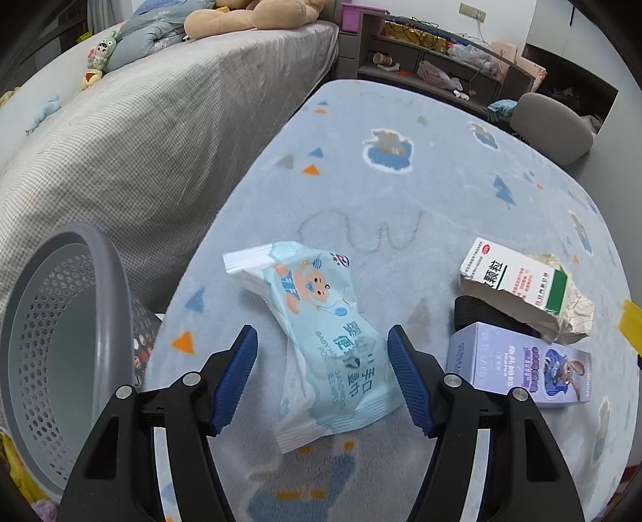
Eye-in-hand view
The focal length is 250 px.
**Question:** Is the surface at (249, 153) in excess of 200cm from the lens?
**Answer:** no

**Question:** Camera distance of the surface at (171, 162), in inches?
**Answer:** 13.9in

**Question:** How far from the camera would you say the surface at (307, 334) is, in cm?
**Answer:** 10.7cm

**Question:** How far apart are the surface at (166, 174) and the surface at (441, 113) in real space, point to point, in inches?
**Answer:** 19.3in

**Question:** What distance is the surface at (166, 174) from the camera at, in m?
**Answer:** 0.354m

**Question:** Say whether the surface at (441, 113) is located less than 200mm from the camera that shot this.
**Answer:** no

